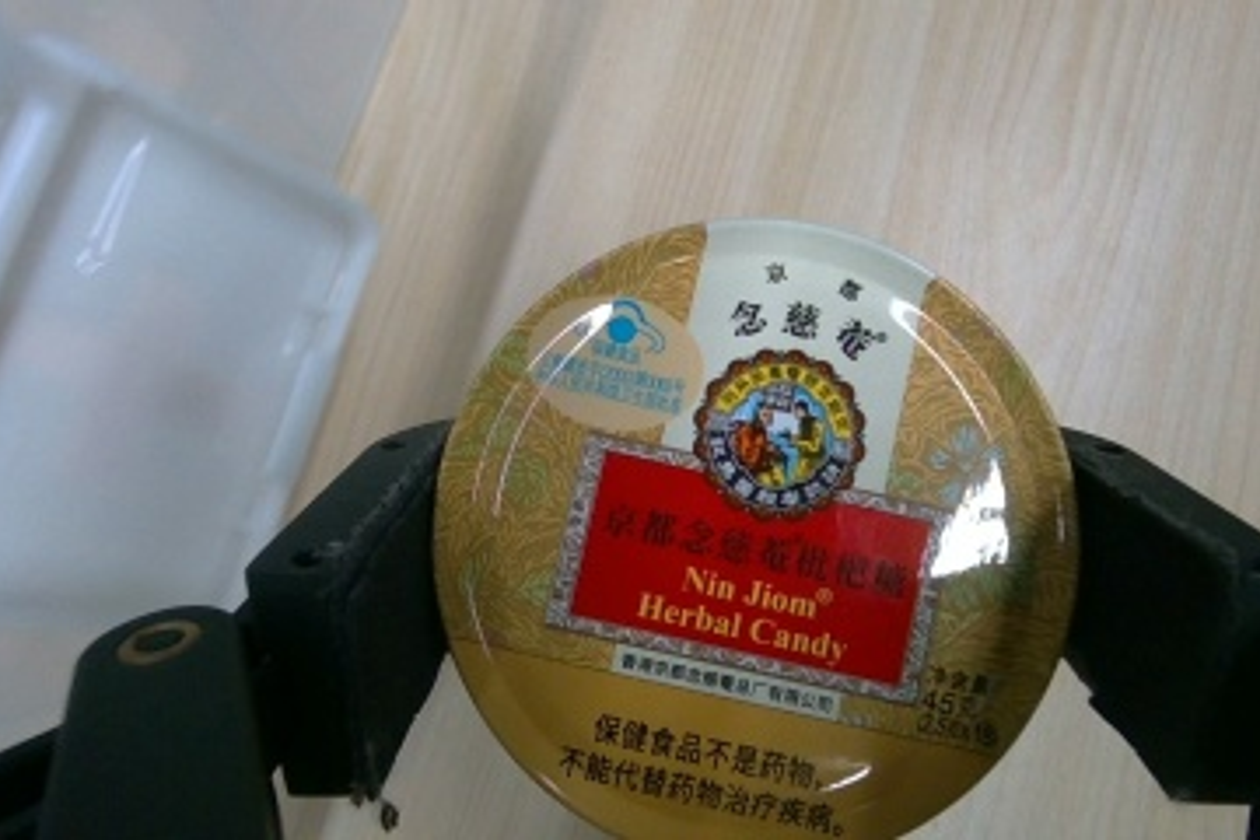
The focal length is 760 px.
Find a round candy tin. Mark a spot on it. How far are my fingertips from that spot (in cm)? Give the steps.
Where the fingertips would meet: at (737, 470), depth ≈ 11.4 cm
Round candy tin: at (757, 512), depth ≈ 7.9 cm
Ahead = object depth - fingertip depth = 7.9 - 11.4 = -3.5 cm
Right of the fingertips ≈ -0.1 cm
Down from the fingertips ≈ 0.2 cm
Total distance = √(ahead² + right² + down²) = √((-3.5)² + (-0.1)² + 0.2²) = 3.5 cm
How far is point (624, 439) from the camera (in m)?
0.079
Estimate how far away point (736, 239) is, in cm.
8.1
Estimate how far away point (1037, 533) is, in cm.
7.9
